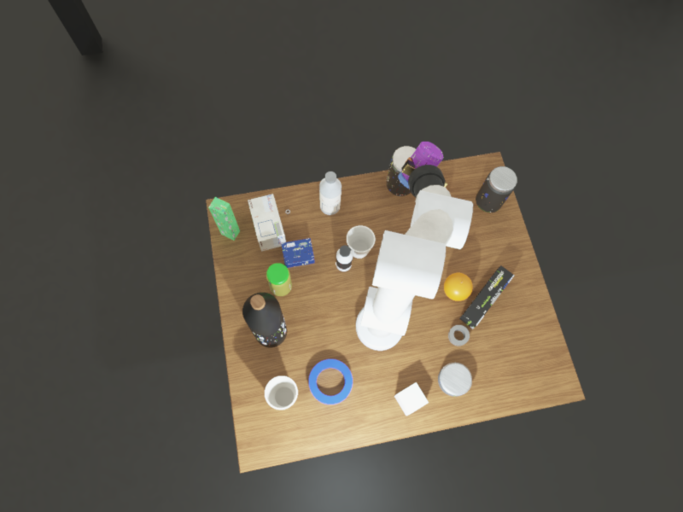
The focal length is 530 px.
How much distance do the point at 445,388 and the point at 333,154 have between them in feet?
5.37

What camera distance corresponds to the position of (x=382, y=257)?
0.88 metres

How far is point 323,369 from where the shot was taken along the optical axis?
1394mm

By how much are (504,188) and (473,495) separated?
1.39 metres

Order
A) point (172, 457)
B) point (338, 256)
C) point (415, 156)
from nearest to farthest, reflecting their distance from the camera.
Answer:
point (415, 156) < point (338, 256) < point (172, 457)

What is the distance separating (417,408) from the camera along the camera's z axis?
52.36 inches

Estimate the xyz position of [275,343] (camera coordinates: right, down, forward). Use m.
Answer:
(-0.174, 0.230, 1.390)

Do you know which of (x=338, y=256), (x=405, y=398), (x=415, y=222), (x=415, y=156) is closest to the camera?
(x=415, y=222)

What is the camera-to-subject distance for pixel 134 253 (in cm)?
251.0

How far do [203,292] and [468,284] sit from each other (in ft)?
4.65

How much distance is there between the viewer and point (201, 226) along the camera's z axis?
256.8 cm

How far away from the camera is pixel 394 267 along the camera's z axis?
879 millimetres

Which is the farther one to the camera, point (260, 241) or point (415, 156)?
point (260, 241)

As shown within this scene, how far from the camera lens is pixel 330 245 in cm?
153.6

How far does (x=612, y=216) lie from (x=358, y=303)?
1.79m

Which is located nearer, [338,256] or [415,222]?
[415,222]

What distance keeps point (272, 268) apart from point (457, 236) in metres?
0.54

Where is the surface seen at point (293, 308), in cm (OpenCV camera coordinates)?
(-13.4, 14.6, 146.8)

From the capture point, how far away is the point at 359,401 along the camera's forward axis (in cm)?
138.7

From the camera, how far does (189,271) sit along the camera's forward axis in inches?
97.92

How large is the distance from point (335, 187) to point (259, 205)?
22.5 cm

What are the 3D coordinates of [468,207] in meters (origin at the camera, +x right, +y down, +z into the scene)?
(0.250, -0.095, 1.045)
